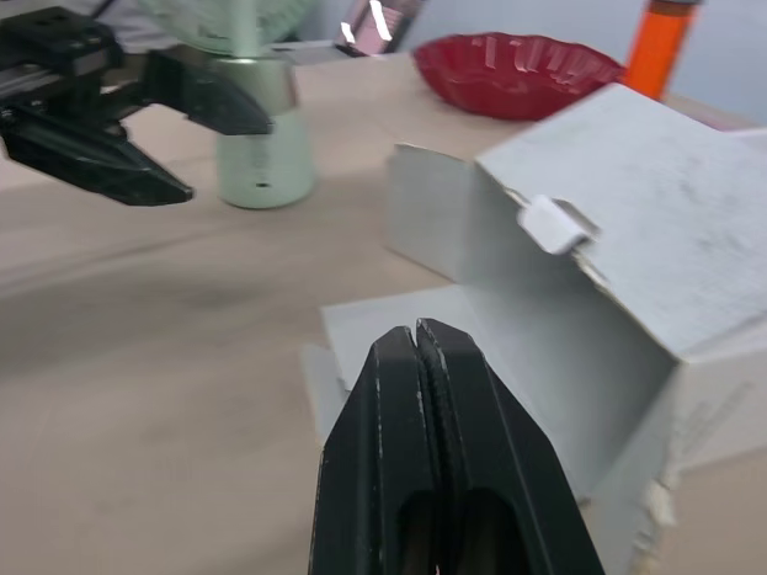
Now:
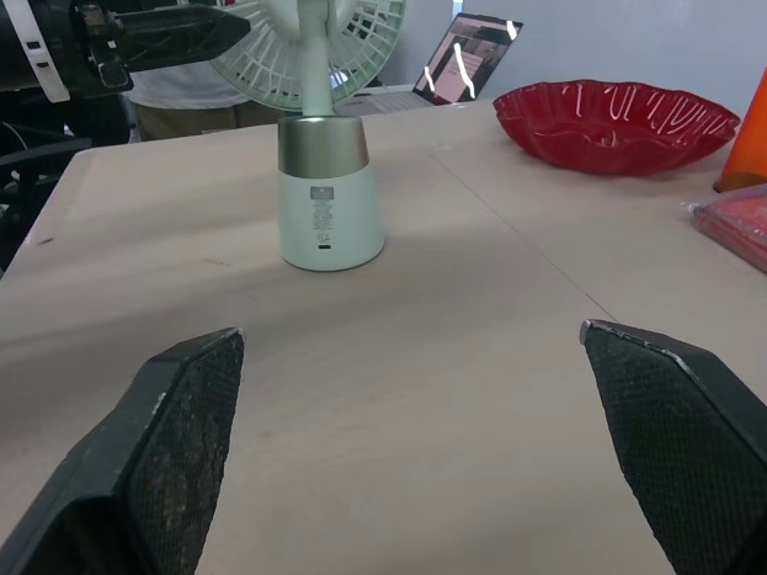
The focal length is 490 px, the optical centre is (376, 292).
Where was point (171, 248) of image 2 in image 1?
hidden
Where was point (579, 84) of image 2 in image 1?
[488, 36]
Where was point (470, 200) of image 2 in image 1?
[394, 143]
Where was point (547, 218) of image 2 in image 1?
[462, 157]
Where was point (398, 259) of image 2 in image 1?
[330, 195]
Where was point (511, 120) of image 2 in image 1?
[428, 68]
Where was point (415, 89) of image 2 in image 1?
[334, 44]
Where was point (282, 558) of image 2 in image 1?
[251, 432]
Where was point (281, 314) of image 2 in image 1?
[225, 247]
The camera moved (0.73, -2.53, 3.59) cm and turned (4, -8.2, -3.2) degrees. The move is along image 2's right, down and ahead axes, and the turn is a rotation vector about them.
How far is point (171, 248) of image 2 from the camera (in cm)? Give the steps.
Same point in image 1: hidden, so can't triangulate
Depth ≈ 38.7 cm
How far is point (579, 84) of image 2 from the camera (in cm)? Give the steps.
Same point in image 1: (488, 36)
Lens distortion: small
With the camera's turn undone = (488, 36) rotated by (-4, 8.2, 3.2) degrees = (573, 76)
Disparity in y = 76 - 84 = -8 px, too small to triangulate
Depth ≈ 57.5 cm
